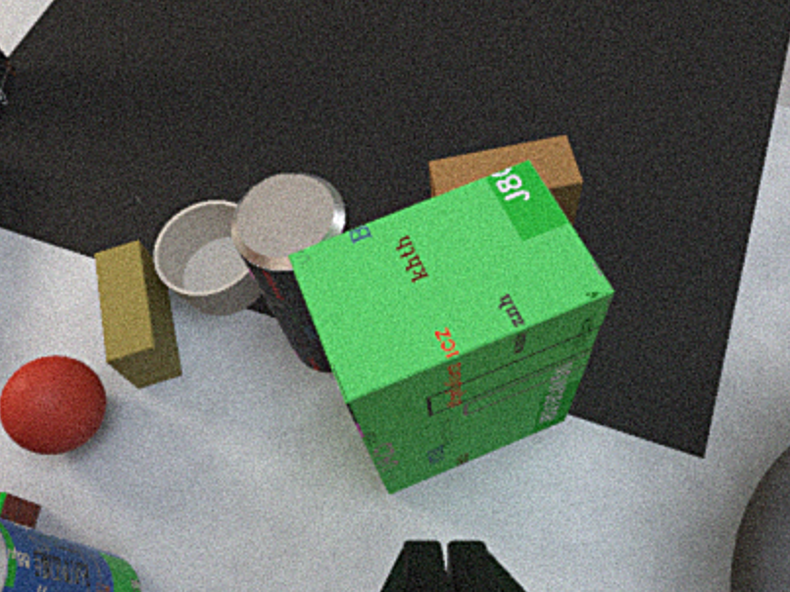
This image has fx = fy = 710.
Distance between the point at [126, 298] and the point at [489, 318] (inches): 10
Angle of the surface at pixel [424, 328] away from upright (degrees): 90
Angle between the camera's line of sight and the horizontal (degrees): 62
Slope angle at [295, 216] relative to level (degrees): 0
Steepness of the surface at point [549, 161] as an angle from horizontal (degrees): 0
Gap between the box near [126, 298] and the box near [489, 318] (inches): 4
